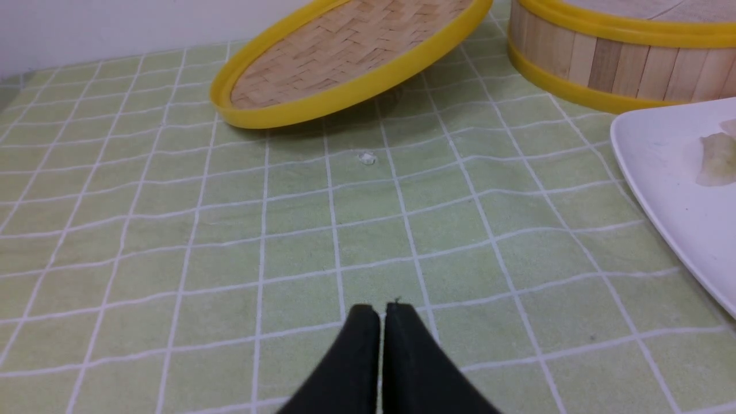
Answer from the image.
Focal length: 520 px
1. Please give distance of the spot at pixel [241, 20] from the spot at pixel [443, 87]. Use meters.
About 0.258 m.
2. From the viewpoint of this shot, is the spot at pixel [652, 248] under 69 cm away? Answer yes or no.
Yes.
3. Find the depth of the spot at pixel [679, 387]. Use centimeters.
About 24.1 cm.
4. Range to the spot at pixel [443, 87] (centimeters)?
About 46.4 cm.
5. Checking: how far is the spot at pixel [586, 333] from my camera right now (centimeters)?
About 26.6 cm.
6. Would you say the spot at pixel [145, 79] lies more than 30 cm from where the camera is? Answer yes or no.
Yes.
